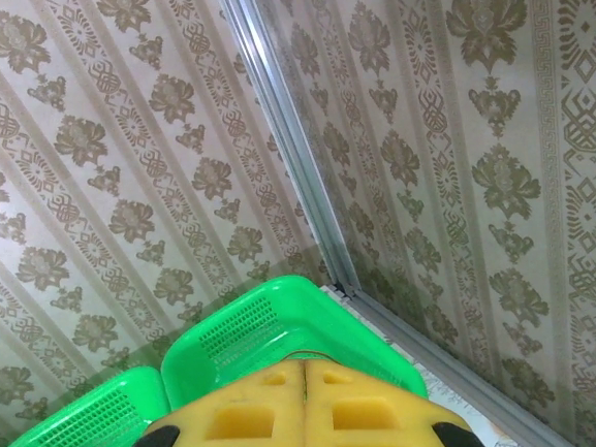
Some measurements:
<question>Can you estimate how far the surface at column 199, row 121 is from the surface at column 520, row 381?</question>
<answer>Roughly 56.7 cm in a straight line.</answer>
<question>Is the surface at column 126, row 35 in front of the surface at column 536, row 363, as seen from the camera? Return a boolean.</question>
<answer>false</answer>
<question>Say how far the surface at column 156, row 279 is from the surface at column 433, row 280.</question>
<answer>Best guess: 43.5 cm.</answer>
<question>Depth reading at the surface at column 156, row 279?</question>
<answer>About 66.7 cm.</answer>
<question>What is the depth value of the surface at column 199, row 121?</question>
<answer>The depth is 62.6 cm.</answer>
